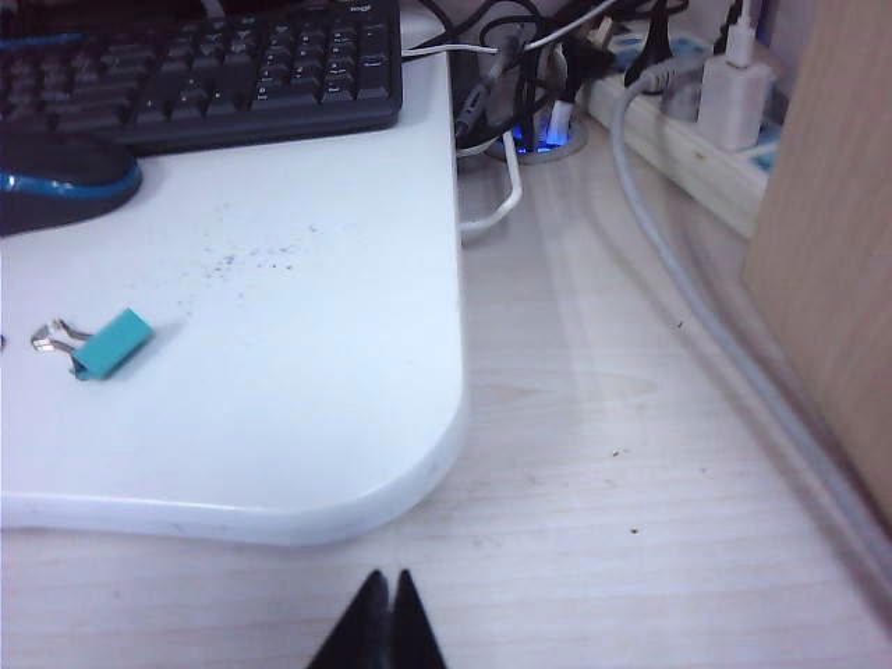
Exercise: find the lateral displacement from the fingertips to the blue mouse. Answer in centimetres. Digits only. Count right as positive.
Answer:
-17.7
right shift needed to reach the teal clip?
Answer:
No.
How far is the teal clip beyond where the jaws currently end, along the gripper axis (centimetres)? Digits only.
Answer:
12.2
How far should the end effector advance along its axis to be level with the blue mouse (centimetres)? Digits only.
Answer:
22.1
